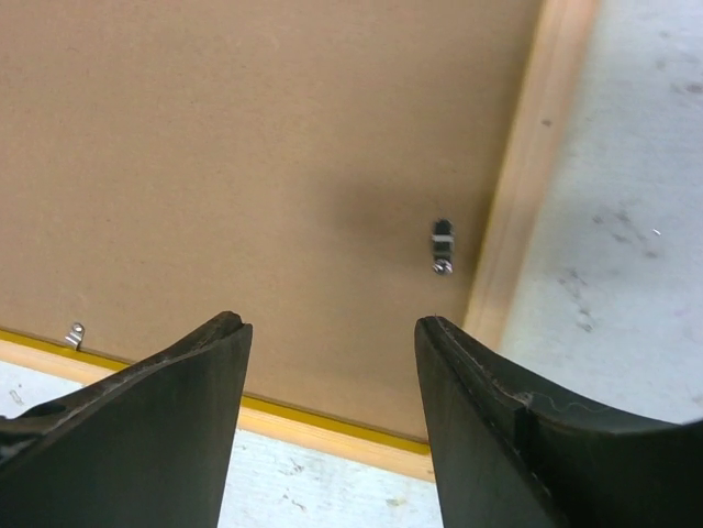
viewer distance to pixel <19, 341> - 25.9 centimetres
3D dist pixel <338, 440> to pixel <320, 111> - 15.3 centimetres
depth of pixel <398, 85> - 17.5 centimetres
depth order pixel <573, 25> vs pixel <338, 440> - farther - pixel <338, 440>
